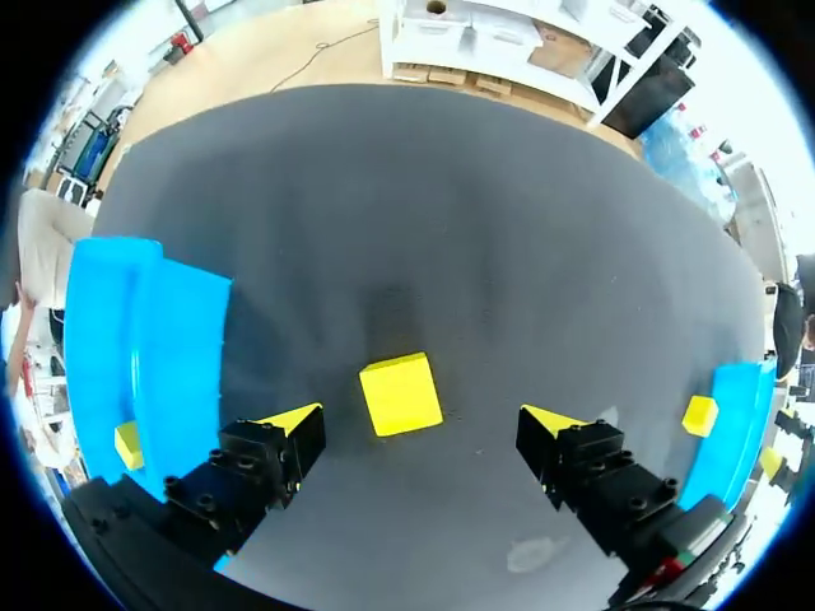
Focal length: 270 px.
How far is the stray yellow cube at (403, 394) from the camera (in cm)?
11.5
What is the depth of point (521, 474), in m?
0.14
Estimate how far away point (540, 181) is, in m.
0.15
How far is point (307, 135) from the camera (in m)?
0.15
